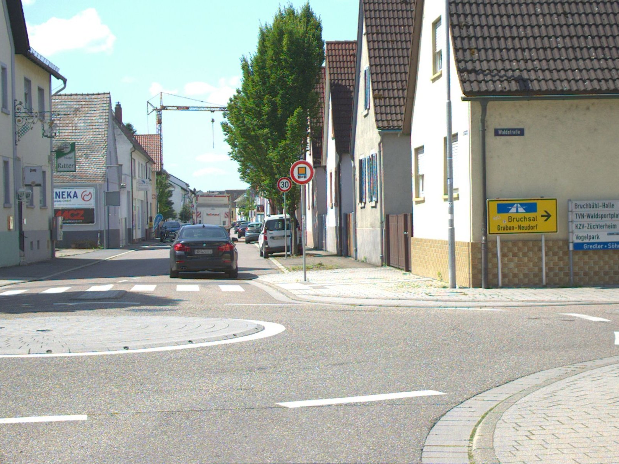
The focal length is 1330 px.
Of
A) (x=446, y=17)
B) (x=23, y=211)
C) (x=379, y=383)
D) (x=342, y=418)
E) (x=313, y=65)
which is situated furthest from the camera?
(x=313, y=65)

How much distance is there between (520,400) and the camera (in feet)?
35.5

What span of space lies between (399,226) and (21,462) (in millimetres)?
31887

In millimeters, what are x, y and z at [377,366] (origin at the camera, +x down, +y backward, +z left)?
(1312, -13015, -669)

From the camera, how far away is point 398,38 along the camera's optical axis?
4204 cm

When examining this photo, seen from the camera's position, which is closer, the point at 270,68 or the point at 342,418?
the point at 342,418

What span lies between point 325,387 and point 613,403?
8.47 ft

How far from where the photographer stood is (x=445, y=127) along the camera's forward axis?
30547 mm

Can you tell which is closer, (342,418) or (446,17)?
(342,418)

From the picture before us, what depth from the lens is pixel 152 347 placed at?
1464 centimetres

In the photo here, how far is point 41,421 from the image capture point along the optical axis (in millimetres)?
9778

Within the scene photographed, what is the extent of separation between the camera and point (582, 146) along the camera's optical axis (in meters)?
26.1

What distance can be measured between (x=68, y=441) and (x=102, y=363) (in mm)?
4471

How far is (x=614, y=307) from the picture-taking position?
21.6 meters

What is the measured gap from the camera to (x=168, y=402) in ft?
34.9

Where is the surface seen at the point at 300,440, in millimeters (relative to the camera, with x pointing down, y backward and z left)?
(1409, -9012, 65)

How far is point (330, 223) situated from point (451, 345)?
50.7 m

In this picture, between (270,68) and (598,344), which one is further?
(270,68)

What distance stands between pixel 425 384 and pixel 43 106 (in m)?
43.6

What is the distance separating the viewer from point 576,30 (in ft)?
89.0

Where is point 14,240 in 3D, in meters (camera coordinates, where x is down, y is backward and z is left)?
(0.31, -46.49, 10.34)

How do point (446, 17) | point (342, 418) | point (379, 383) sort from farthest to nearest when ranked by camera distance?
point (446, 17), point (379, 383), point (342, 418)

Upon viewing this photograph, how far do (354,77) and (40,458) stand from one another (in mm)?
47380
